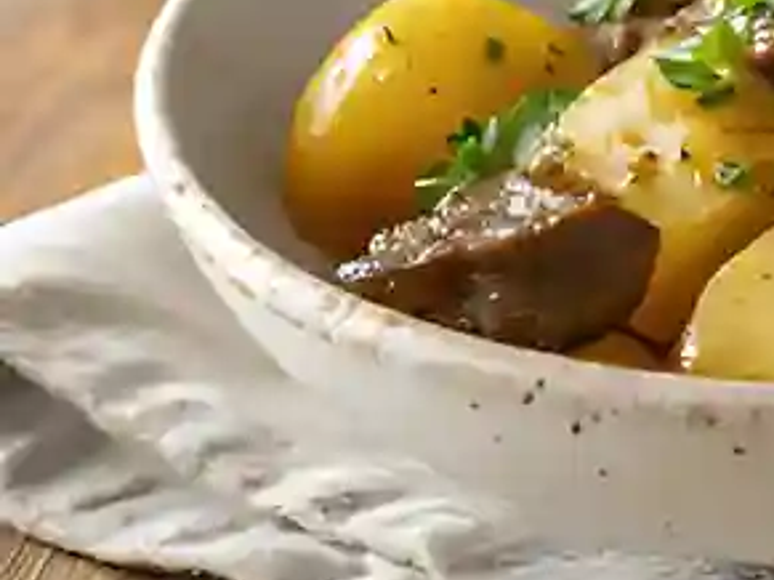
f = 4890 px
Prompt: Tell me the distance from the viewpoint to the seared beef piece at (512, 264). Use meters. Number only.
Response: 0.695

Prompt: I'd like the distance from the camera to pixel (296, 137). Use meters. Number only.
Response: 0.774

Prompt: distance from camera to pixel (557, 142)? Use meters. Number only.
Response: 0.739

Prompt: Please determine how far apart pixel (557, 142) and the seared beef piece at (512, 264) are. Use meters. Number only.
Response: 0.047

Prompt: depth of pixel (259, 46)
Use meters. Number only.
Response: 0.798

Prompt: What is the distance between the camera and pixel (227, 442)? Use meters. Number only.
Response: 0.738

